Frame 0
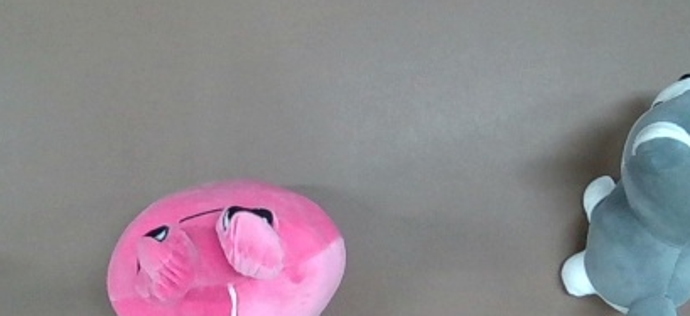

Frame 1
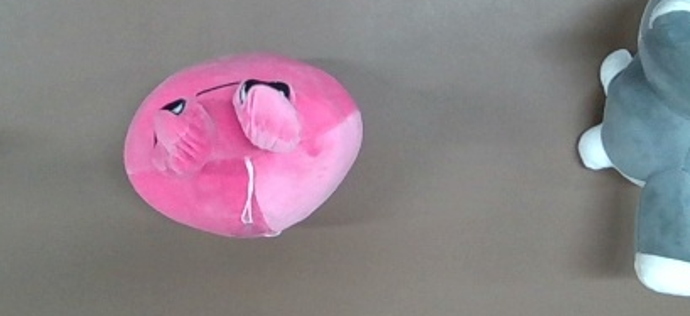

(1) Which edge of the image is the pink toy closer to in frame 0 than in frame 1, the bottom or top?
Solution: bottom
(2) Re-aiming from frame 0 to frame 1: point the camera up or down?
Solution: down
